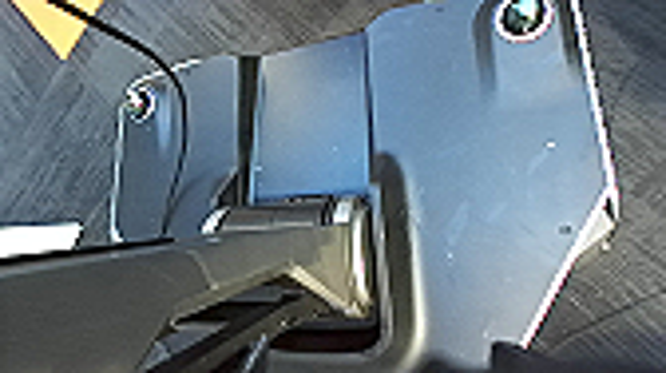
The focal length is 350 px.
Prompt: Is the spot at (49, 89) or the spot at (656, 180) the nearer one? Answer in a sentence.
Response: Of the two, the spot at (49, 89) and the spot at (656, 180), the one nearest the camera is the spot at (656, 180).

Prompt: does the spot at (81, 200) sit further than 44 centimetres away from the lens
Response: Yes

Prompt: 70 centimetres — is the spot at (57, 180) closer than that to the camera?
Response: No

